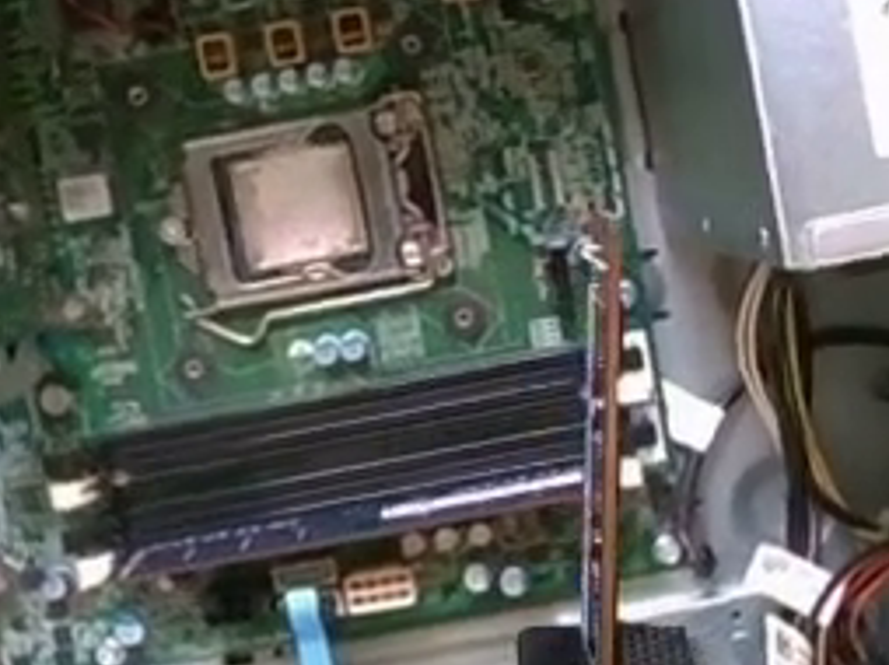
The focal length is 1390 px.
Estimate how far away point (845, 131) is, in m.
0.233
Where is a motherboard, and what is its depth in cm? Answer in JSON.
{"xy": [166, 162], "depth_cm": 37.4}
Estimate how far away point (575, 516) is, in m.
0.383
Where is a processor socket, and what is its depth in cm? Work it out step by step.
Location: (316, 208)
Opposite edges: (187, 231), (435, 185)
Size in pixels = √((435 − 187)² + (231 − 185)²) = 252 px
Actual size ≈ 6.7 cm
Depth = focal length × actual size ÷ size in pixels = 1390 × 6.7 ÷ 252 = 37.0 cm
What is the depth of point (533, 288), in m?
0.378
